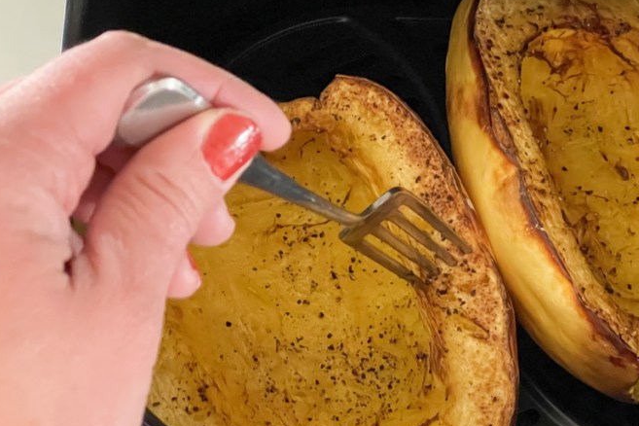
Input: Looking at this photo, is the metal fork seen at (263, 176) or the roasted spaghetti squash half seen at (623, 185) farther from where the picture was taken?
Output: The roasted spaghetti squash half
Input: Give the depth of the spot at pixel (53, 264) relative to the camera. Write numbers in words.
Output: Eleven inches
Input: Measure how far the metal fork seen at (263, 176) and the roasted spaghetti squash half seen at (623, 185) are from each other. Write numbers in words.
Output: Seven inches
